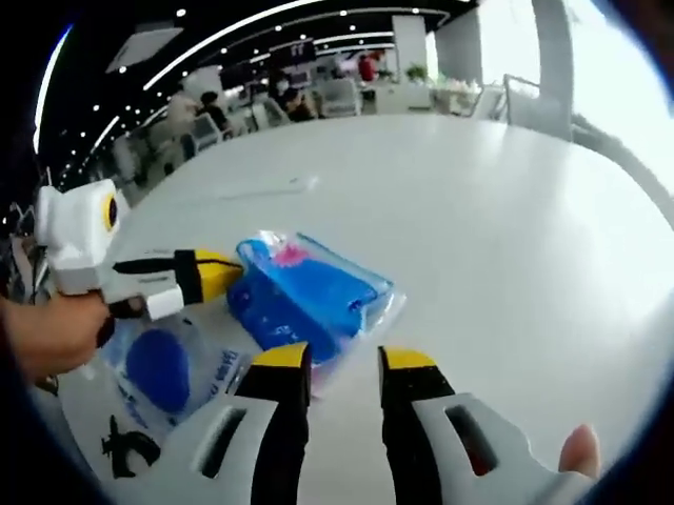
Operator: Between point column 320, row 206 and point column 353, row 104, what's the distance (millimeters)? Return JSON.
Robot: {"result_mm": 2717}
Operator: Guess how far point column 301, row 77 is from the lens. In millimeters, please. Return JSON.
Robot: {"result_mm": 2312}
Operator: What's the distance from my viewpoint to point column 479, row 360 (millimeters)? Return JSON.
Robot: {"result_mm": 125}
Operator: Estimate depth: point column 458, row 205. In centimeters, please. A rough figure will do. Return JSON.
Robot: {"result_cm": 26}
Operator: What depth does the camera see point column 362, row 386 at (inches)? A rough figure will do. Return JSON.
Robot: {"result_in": 5}
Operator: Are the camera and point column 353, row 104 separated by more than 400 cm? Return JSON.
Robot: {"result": false}
